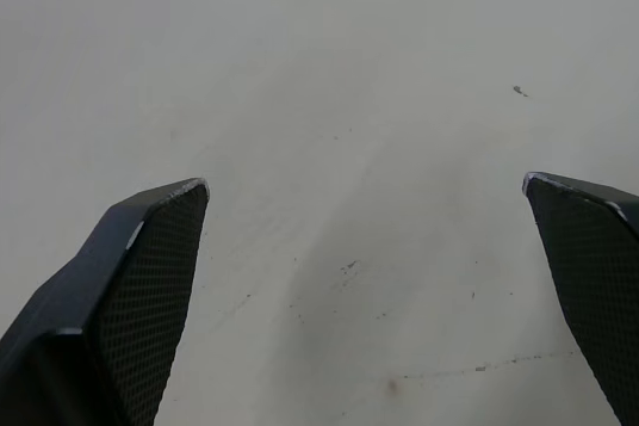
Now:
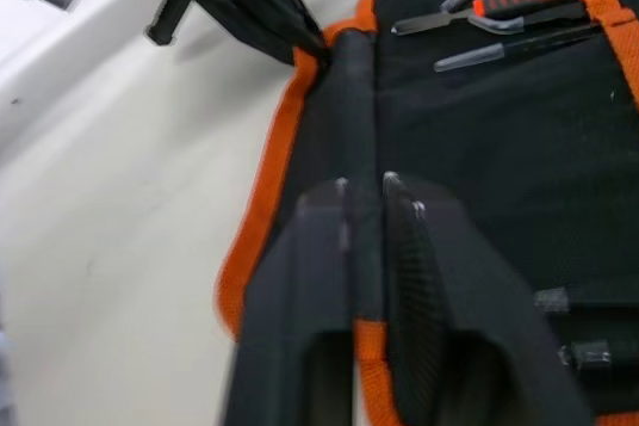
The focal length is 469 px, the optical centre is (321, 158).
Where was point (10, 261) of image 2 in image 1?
out of view
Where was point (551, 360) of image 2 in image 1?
on the gripper
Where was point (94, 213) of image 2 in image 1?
out of view
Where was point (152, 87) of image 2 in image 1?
out of view
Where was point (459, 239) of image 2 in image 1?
on the gripper
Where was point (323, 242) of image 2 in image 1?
on the gripper
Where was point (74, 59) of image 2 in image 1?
out of view
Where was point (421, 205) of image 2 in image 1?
on the gripper
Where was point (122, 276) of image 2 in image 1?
out of view
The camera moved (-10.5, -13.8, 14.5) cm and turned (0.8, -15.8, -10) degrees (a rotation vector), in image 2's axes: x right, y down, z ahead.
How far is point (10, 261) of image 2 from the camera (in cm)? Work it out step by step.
Match in image 1: out of view, so can't triangulate
Depth by eye ≈ 22.1 cm
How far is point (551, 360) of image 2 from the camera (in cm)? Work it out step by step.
Match in image 1: it moves with the camera, so can't triangulate
Depth by eye ≈ 5.7 cm
